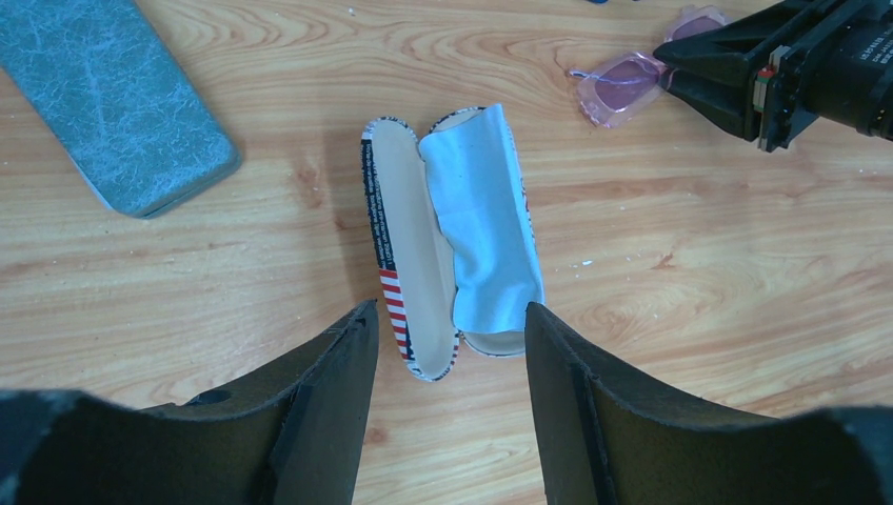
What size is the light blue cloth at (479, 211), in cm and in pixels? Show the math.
Actual span ≈ 13.5 cm
Opposite edges: (462, 123), (503, 330)
Apparent span = sqrt((503 - 462)^2 + (330 - 123)^2) = 211 px
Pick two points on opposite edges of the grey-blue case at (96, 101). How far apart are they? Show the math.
Actual span ≈ 6.7 cm
Opposite edges: (53, 133), (166, 50)
Apparent span = sqrt((166 - 53)^2 + (133 - 50)^2) = 140 px
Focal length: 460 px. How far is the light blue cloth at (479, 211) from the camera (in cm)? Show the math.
Distance from the camera = focal length * actual span / apparent span = 460 * 13.5 / 211 = 29.4 cm
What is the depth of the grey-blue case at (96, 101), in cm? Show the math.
Distance from the camera = focal length * actual span / apparent span = 460 * 6.7 / 140 = 22.0 cm
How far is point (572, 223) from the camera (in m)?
0.35
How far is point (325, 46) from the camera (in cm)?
29.0
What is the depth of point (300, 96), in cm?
28.6
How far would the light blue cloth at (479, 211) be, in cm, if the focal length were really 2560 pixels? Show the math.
Distance from the camera = focal length * actual span / apparent span = 2560 * 13.5 / 211 = 163.8 cm
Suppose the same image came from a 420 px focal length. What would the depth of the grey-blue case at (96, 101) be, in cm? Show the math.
Distance from the camera = focal length * actual span / apparent span = 420 * 6.7 / 140 = 20.1 cm
